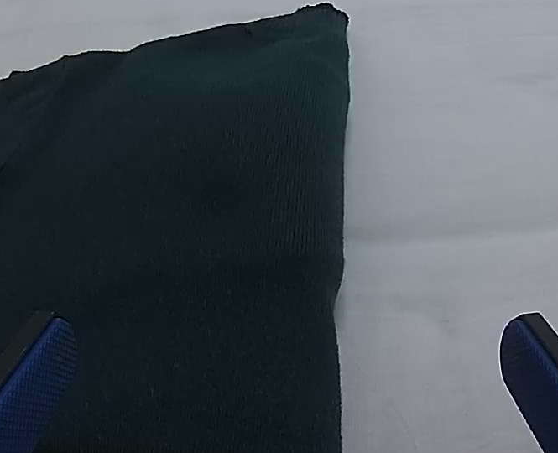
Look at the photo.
1. In this picture, how far from the camera is the point at x=327, y=253? A rough figure will do. Answer in a sentence.
Relative to the camera, the point at x=327, y=253 sits at a depth of 256 millimeters.
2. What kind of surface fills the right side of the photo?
A plain whitish, sheet-like surface
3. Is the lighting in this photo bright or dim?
Rather dim
4. Depth reading at the point at x=450, y=246? A rough figure will do. Answer in a sentence.
In this image, the depth of the point at x=450, y=246 is roughly 302 millimeters.
5. Depth to the spot @ x=152, y=253, please. A rough figure will do. Tell me briefly.
The spot @ x=152, y=253 lies at roughly 264 millimeters from the camera.
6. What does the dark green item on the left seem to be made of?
Ribbed knit fabric
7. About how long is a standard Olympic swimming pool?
An Olympic swimming pool is 50 metres long.
